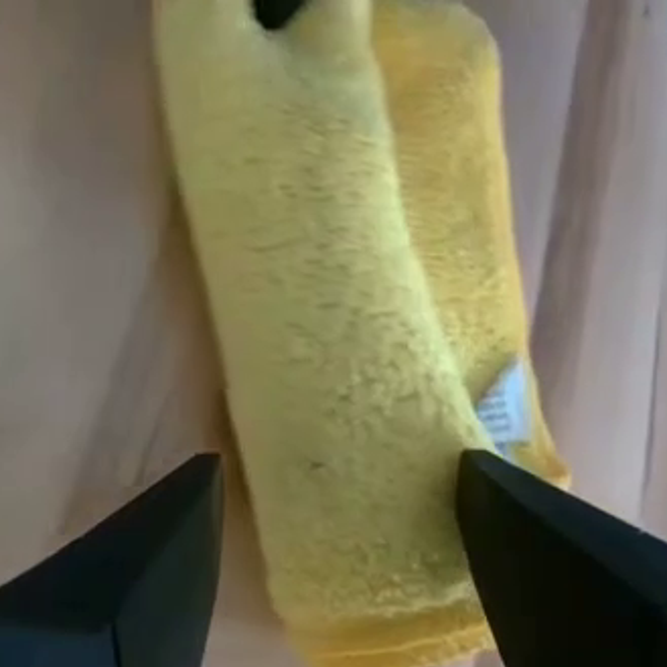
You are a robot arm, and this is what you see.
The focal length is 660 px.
How far should the end effector advance along its axis to be level with the yellow towel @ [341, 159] (inches)? Number only.
Answer:
1.4
Which way and how far, horizontally and vertically, to line the fingers up with the yellow towel (inches)? Number only. Use signs: + is right and up.
Answer:
(+0.1, +1.9)
